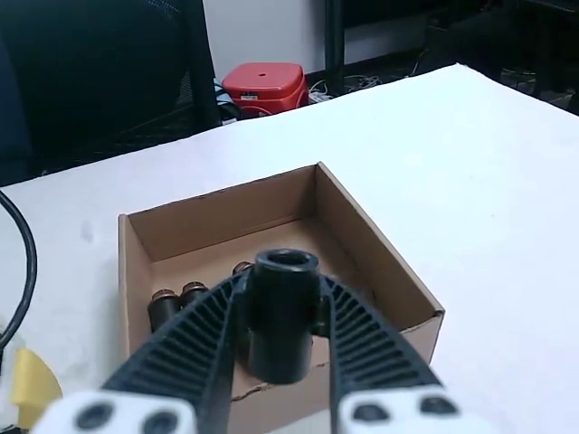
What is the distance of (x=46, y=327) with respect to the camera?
0.273m

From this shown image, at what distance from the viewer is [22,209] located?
384 mm

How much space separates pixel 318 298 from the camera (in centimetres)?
12.4

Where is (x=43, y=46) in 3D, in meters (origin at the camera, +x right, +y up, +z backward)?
(-0.345, 0.232, -0.555)

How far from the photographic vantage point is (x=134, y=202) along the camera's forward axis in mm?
373

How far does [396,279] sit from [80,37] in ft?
1.916

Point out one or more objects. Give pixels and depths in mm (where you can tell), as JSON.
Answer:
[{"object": "red container", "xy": [264, 86]}, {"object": "black sleeve", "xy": [279, 312], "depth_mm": 120}]

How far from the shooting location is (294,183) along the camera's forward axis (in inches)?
12.07

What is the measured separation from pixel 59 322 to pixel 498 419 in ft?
0.895

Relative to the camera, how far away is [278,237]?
1.042 ft

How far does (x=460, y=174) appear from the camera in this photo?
365 millimetres

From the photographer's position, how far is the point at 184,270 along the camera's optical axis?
0.298 meters

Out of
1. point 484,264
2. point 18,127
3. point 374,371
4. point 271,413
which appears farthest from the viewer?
point 18,127

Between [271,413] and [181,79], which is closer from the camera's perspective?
[271,413]

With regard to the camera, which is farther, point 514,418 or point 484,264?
point 484,264

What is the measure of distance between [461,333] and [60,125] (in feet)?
2.059

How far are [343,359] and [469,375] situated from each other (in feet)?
0.550

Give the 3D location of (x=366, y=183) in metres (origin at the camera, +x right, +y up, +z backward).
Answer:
(0.062, 0.030, -0.363)
